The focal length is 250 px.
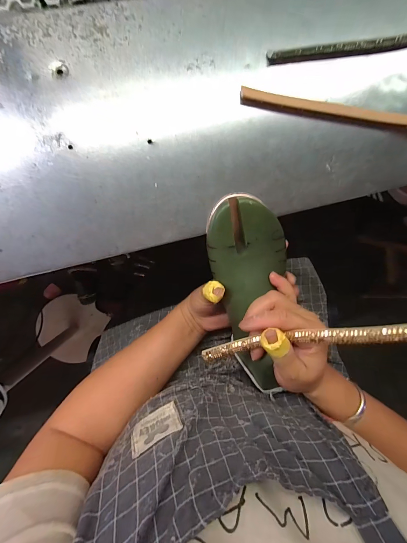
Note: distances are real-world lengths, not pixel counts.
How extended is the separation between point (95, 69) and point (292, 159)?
220 mm

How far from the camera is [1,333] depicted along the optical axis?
1054 millimetres

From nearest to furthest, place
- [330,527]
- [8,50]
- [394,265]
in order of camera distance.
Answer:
[330,527] < [8,50] < [394,265]

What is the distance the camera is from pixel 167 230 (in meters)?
0.277

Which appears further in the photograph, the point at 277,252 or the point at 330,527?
the point at 277,252

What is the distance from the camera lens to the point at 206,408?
258 mm

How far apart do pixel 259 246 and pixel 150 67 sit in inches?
8.34

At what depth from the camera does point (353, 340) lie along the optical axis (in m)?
0.199

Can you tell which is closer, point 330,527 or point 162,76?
point 330,527

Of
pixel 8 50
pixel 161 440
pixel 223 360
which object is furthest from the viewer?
pixel 223 360

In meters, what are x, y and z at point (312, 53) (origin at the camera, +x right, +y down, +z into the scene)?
(0.117, -0.231, 0.252)

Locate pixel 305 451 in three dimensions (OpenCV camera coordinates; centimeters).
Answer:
(8.8, 15.3, 21.4)

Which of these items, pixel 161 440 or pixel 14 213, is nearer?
pixel 161 440

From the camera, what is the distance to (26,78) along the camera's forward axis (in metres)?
0.251

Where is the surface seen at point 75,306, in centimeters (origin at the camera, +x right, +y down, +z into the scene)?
(-49.8, 13.6, 104.7)

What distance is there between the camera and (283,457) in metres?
0.208

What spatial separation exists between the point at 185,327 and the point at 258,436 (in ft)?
0.508

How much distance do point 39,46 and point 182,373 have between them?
0.396 m

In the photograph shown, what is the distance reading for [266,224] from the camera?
0.261m

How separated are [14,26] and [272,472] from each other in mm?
445

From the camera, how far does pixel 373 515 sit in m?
0.172

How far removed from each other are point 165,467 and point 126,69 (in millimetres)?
358

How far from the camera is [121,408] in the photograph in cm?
30.9
